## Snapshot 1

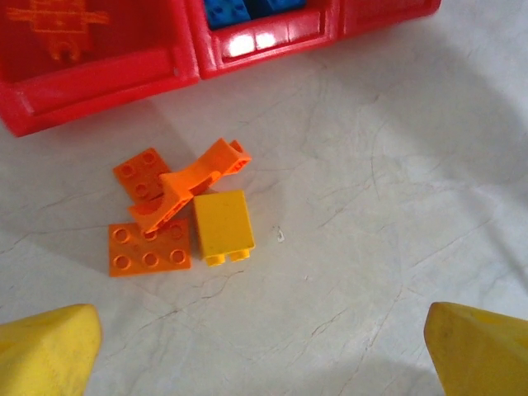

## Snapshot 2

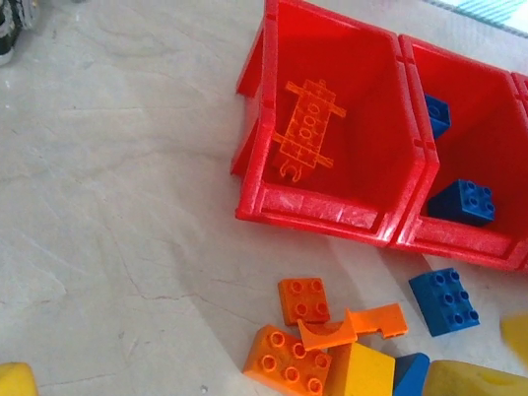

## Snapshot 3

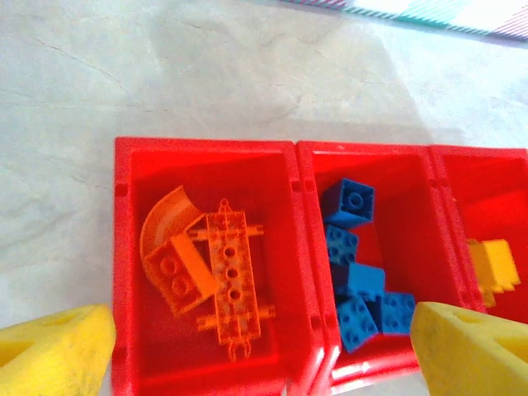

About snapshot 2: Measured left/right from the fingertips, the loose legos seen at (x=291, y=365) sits 4cm to the right.
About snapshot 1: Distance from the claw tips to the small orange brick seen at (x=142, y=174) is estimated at 16cm.
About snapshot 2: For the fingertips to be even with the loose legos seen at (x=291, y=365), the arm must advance 11cm.
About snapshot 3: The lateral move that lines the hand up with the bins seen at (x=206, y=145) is 4cm to the left.
